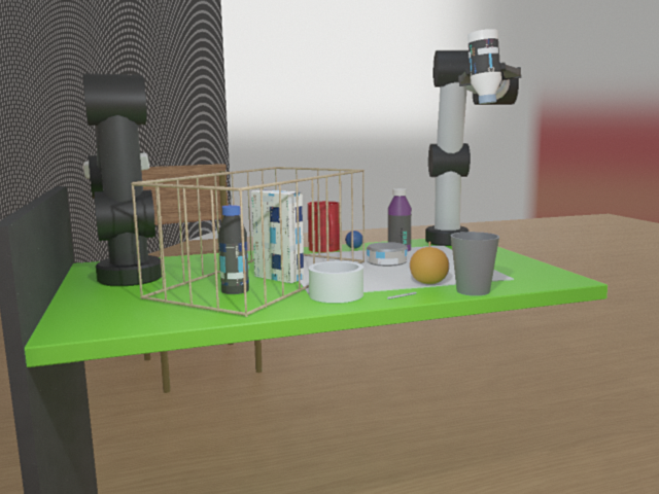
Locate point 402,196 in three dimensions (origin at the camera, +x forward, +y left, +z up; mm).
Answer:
(1333, -162, 113)

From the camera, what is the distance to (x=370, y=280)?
3.621ft

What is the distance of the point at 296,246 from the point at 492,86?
0.447 meters

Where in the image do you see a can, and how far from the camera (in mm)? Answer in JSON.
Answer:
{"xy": [386, 254], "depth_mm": 1201}

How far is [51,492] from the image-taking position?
0.911 metres

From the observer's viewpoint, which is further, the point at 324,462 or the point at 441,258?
the point at 324,462

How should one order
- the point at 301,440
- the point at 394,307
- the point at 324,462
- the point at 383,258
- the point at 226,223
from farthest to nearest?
the point at 301,440 → the point at 324,462 → the point at 383,258 → the point at 226,223 → the point at 394,307

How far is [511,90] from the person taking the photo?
4.258 ft

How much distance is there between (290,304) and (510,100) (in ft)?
2.328

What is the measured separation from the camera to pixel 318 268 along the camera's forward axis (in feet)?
3.376

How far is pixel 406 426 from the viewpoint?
6.759ft

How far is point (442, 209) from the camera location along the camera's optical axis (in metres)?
1.408

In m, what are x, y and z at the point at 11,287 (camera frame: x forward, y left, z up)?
(0.780, 0.398, -0.051)

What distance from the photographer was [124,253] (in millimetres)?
1112

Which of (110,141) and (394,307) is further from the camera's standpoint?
(110,141)

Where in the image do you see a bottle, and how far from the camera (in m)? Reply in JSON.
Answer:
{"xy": [400, 219], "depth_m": 1.329}

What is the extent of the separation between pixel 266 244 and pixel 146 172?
164.3 cm

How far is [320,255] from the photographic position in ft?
4.253

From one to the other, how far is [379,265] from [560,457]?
1.076 m
